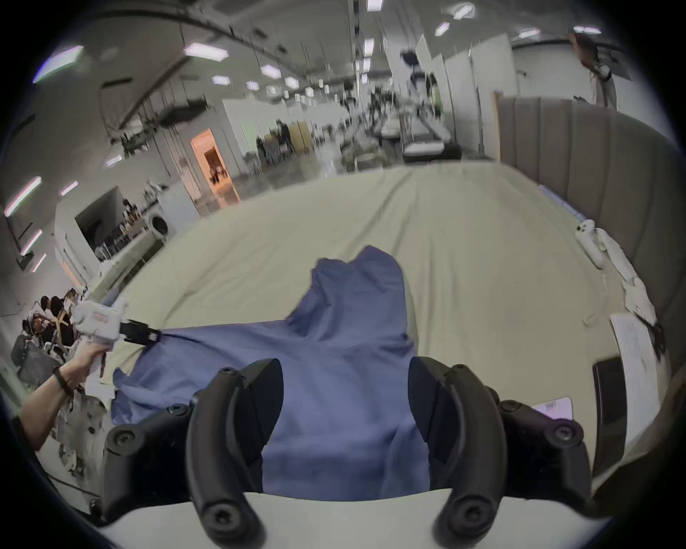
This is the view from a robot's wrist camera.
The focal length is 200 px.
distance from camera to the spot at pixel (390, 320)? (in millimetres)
I'd say 245 mm.
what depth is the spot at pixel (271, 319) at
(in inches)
12.2 in or so.
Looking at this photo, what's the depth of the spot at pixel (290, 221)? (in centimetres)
I'd say 59.9 cm.
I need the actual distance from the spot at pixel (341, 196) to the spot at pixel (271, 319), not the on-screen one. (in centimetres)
Looks like 50.4 cm.
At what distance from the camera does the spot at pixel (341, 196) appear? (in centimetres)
That's 66.3 cm.
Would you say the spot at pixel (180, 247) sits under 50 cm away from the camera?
no
